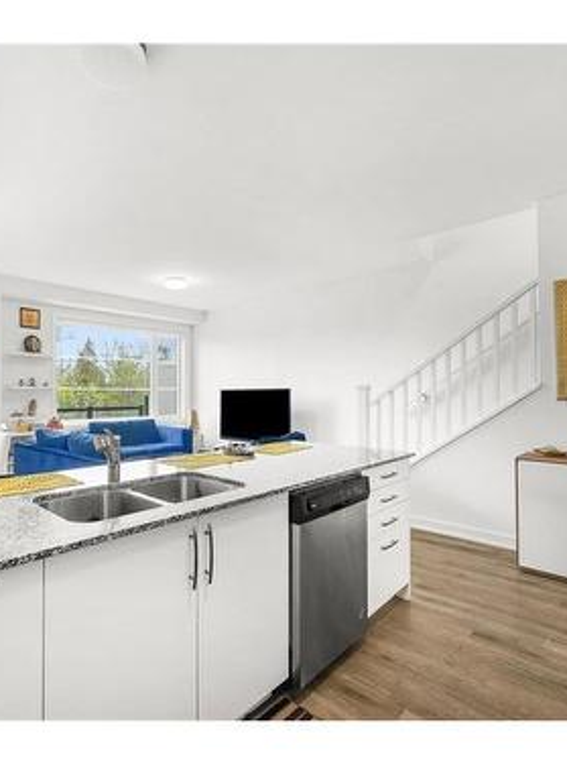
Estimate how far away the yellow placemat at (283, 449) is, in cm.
278.6
